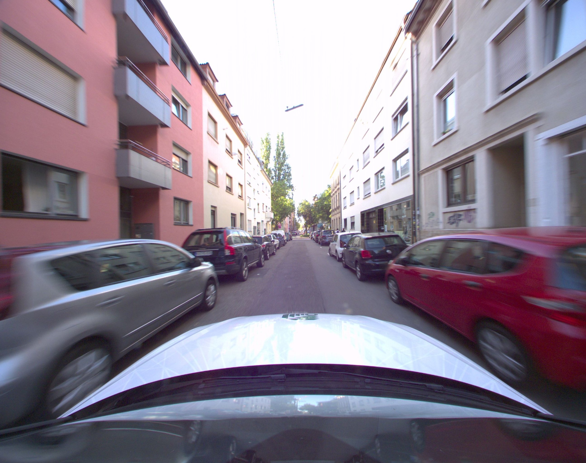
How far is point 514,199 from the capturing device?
6708 millimetres

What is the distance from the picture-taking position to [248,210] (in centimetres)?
2542

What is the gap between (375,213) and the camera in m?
17.3

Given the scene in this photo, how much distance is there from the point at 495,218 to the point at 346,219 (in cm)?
2209

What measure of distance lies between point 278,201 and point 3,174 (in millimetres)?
52003

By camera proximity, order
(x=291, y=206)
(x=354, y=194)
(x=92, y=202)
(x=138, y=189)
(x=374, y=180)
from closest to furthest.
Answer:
1. (x=92, y=202)
2. (x=138, y=189)
3. (x=374, y=180)
4. (x=354, y=194)
5. (x=291, y=206)

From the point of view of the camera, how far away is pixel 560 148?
4.98 m

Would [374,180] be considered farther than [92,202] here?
Yes

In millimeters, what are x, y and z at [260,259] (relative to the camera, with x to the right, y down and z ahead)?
(-1626, 1276, 9693)

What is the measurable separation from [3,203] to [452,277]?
8475 millimetres

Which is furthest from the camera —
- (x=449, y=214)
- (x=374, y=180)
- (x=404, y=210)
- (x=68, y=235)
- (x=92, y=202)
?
(x=374, y=180)

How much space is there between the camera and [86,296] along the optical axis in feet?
6.49

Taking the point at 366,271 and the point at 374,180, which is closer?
the point at 366,271

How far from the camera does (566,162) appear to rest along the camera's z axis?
5211 mm

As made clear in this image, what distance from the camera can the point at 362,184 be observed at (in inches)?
798

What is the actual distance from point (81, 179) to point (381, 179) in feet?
52.1

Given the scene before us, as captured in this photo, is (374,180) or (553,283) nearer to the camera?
(553,283)

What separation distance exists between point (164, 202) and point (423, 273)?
34.5ft

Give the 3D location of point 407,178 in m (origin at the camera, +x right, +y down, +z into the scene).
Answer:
(5.89, -2.74, 11.71)

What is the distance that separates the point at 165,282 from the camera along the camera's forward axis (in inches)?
120

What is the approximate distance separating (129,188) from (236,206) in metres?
11.4

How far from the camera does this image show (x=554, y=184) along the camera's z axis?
5.02m

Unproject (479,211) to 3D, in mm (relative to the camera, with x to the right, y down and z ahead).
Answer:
(5839, -584, 7027)
